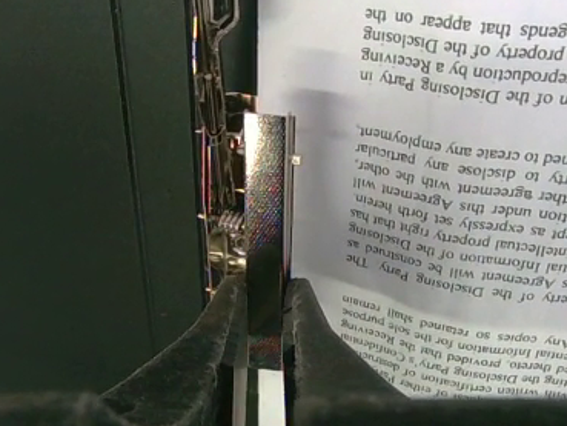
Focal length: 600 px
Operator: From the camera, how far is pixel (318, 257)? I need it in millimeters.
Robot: Approximately 157 millimeters.
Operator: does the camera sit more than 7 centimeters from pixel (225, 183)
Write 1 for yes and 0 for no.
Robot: 1
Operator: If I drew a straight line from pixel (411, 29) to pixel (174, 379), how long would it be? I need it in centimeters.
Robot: Approximately 8 centimeters.
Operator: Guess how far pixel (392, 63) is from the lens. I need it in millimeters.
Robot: Approximately 128 millimeters.
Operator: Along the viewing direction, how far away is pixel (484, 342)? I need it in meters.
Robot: Approximately 0.15 meters.
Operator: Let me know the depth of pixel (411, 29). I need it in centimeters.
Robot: Approximately 12 centimeters.
